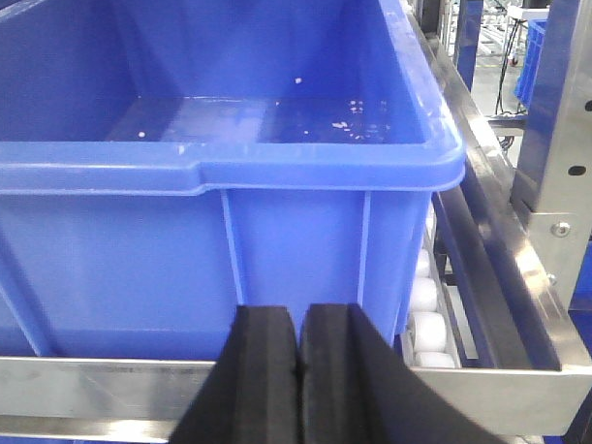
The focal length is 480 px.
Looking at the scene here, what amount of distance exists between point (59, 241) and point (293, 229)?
124 millimetres

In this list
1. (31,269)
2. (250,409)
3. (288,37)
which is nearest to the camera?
(250,409)

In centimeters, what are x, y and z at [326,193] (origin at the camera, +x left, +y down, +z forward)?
(-1.4, -1.4, 22.6)

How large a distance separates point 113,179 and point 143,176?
0.044ft

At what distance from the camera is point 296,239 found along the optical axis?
0.251m

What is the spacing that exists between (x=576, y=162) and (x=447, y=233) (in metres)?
0.158

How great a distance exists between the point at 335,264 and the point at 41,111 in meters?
0.340

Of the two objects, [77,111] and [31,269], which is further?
[77,111]

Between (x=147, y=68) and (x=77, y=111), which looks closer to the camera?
(x=77, y=111)

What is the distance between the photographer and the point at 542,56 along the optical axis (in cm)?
36.0

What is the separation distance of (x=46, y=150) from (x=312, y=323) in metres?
0.173

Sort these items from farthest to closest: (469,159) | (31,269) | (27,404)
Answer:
(469,159) > (27,404) > (31,269)

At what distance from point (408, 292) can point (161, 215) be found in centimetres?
15.2

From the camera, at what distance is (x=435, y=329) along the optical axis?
35.9 centimetres

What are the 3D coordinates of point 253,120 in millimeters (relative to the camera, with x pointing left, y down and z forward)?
(55, -131, 618)

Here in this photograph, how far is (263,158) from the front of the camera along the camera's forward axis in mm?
209

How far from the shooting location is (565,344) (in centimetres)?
30.9

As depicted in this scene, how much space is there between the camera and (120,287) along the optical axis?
0.910 ft

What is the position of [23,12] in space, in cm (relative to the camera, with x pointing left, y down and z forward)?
(23.9, -18.5, 42.0)

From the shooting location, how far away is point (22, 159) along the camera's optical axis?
213 millimetres

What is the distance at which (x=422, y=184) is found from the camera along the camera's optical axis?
208 millimetres

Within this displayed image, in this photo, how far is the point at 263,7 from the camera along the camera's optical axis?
0.610 meters

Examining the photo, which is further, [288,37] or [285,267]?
[288,37]
